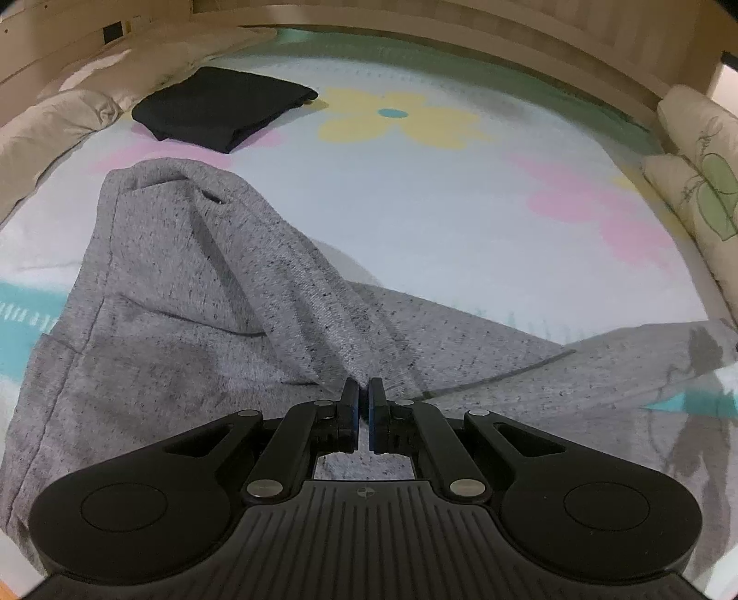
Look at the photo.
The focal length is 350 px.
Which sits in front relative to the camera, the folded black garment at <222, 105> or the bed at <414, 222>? When the folded black garment at <222, 105> and the bed at <414, 222> are compared by distance to the camera, the closer is the bed.
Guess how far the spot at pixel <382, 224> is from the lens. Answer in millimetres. The estimated depth of the spot at pixel <382, 224> from the camera is 334 mm.
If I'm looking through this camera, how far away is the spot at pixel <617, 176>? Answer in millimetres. The camera sees the spot at pixel <617, 176> at a depth of 543 mm.
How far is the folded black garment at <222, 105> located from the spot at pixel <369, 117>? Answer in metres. From the folded black garment at <222, 105> to the spot at pixel <369, 117> it is 0.233 m.
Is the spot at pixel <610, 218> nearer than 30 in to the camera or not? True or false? true
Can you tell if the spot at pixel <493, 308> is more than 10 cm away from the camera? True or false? true
